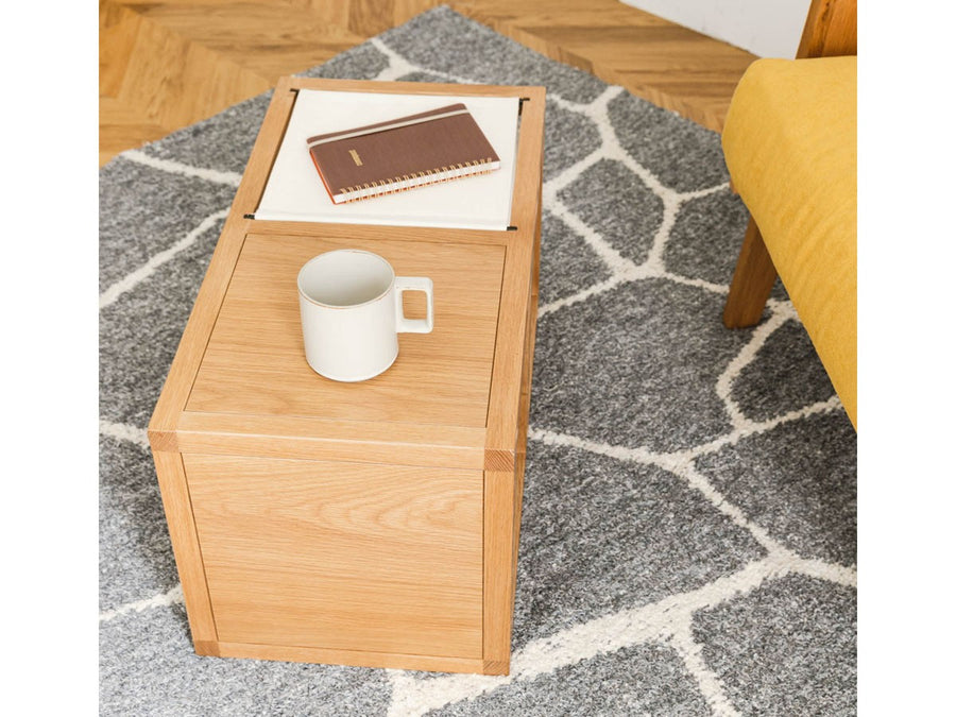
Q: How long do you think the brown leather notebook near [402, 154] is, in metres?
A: about 0.18 m
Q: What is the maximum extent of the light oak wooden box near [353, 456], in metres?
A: about 0.54 m
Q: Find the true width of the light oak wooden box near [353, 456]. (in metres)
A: about 0.35 m
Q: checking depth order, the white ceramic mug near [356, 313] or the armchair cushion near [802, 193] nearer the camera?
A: the white ceramic mug
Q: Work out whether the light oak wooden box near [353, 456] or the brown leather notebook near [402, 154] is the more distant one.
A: the brown leather notebook
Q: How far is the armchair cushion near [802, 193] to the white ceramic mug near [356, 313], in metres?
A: about 0.58 m
